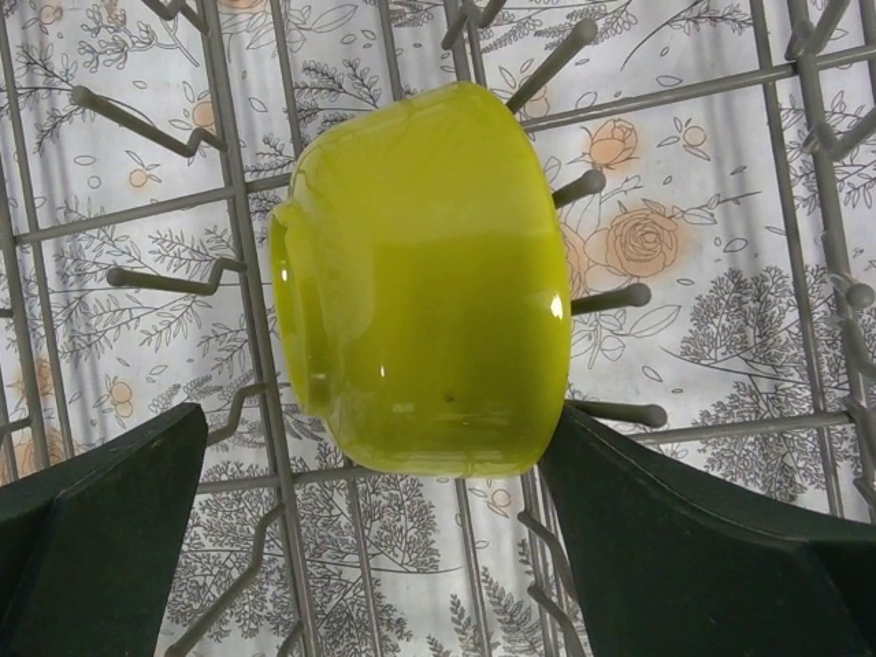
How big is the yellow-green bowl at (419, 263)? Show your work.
True size ~ 8.7 cm
Edges: (393, 105), (450, 476)
Size in pixels = sqrt((450 - 393)**2 + (476 - 105)**2) = 375 px
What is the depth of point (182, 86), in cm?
25.8
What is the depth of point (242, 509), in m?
0.259
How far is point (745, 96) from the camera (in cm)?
21.7
